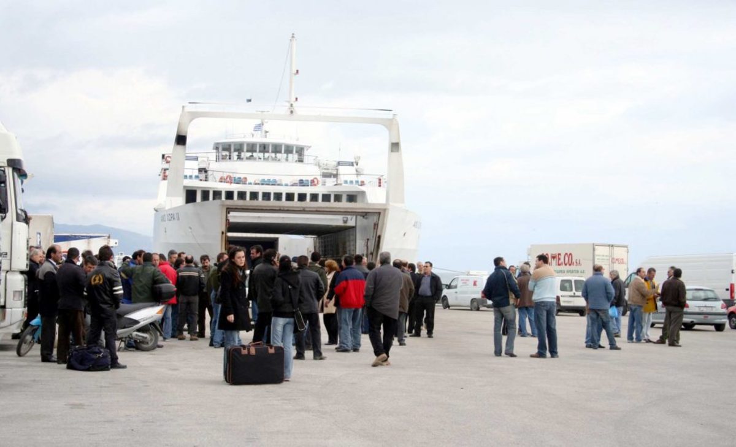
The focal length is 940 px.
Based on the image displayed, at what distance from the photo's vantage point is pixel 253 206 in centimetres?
2677

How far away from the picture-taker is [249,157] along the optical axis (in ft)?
133

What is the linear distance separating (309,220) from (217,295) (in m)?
20.8

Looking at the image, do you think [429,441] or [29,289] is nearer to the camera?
[429,441]

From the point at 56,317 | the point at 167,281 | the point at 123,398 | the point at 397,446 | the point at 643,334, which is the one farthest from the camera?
the point at 643,334

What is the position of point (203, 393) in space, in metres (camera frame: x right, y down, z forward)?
(-1.58, 1.63, 8.95)

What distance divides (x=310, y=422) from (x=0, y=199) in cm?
557

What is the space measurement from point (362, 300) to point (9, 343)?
5.70 meters

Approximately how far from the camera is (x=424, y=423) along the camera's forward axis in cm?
738

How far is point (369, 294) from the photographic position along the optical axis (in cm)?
1232

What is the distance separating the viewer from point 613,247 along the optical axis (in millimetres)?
38875

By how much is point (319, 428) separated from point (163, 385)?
9.96 feet

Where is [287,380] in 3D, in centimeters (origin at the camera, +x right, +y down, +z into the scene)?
(-87, 170, 1014)

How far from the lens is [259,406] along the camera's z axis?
8.17m

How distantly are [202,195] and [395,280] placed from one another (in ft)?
81.7

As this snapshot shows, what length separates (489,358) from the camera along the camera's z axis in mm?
13727

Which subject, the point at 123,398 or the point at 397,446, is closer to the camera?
the point at 397,446

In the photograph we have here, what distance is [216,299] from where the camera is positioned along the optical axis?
10672mm

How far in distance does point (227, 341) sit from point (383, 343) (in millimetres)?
2760

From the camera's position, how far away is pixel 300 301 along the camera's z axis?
39.3 feet

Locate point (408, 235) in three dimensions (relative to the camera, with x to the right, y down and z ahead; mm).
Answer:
(1297, 376, 30188)

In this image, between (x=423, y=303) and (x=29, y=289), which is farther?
(x=423, y=303)

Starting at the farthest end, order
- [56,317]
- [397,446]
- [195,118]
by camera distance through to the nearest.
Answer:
[195,118], [56,317], [397,446]
